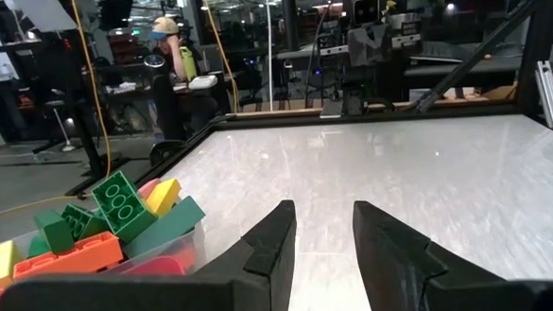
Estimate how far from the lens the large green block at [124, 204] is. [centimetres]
28.0 cm
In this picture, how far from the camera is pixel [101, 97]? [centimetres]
241.9 cm
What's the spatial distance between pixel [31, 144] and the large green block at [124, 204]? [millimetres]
4621 mm
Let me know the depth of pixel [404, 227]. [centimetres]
8.0 cm
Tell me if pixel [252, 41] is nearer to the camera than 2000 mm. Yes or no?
no
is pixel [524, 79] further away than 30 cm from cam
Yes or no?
yes
